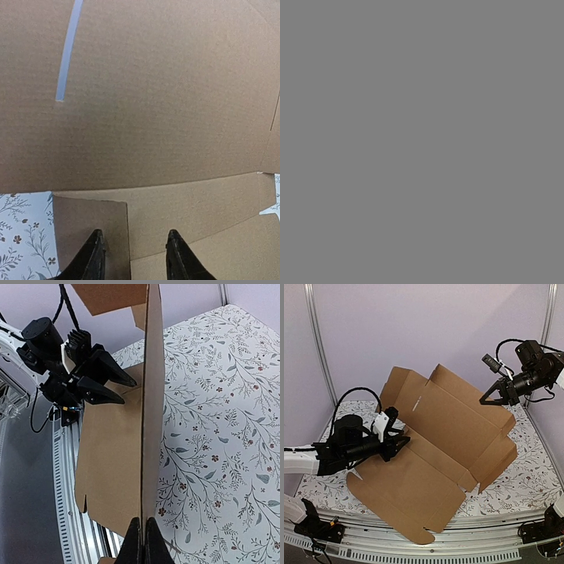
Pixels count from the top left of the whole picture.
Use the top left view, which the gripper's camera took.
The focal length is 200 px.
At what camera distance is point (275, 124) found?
0.712 ft

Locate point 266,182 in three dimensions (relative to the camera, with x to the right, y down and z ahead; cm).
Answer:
(18.8, 6.4, 25.2)

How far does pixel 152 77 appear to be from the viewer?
0.386 feet

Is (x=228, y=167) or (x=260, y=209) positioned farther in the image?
(x=260, y=209)

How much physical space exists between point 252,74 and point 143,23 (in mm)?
130

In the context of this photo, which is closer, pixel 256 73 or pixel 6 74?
pixel 6 74

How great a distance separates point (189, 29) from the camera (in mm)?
118

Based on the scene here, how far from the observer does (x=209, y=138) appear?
0.530ft

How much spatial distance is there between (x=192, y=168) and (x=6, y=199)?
37.3 centimetres

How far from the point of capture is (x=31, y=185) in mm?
93

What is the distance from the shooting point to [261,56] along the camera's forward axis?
16.9 centimetres

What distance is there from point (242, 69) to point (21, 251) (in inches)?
15.70

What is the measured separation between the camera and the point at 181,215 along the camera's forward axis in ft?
0.549

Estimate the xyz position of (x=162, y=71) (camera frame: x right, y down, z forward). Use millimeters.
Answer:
(14, -42, 119)

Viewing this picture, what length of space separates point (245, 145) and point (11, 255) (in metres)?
0.385

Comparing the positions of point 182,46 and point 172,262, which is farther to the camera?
point 182,46

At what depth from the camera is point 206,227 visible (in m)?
0.188
